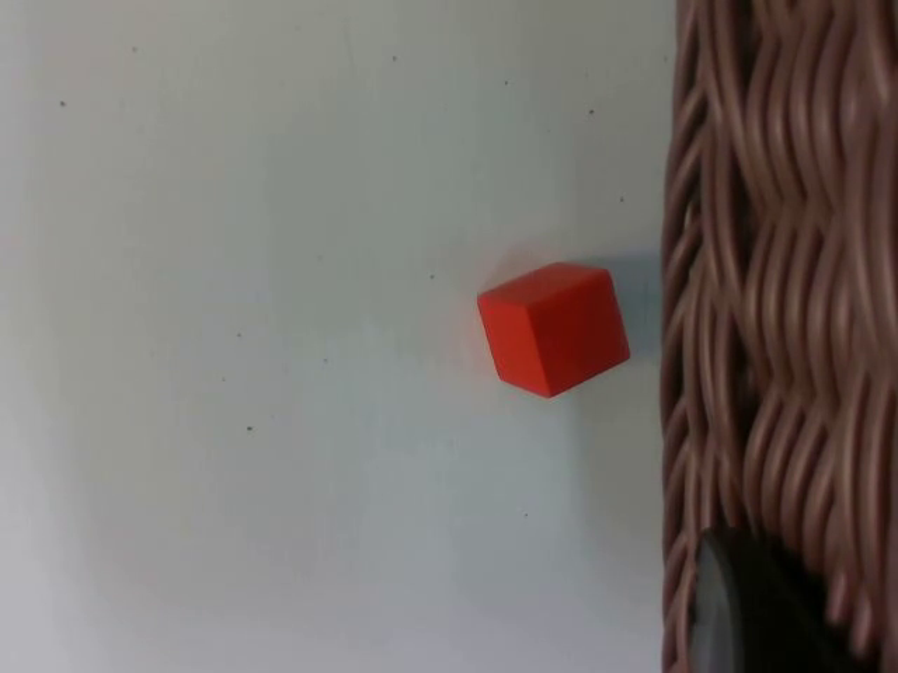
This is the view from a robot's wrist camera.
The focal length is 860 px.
The small red block is roughly 3.9 cm across.
Relative to the camera, the small red block sits at a depth of 23.6 cm.
